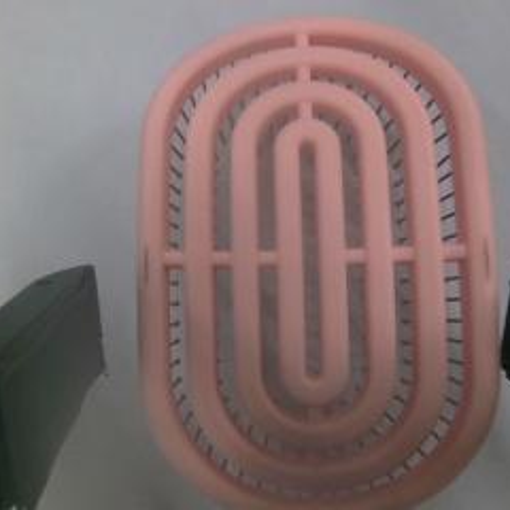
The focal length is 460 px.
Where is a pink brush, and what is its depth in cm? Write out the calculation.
Location: (319, 360)
Endpoints: (140, 268), (493, 260)
Size in pixels = √((493 − 140)² + (268 − 260)²) = 353 px
Physical size ≈ 7.1 cm
Depth = focal length × physical size ÷ size in pixels = 460 × 7.1 ÷ 353 = 9.3 cm
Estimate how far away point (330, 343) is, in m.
0.10
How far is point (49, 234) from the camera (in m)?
0.13
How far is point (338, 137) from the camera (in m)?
0.10
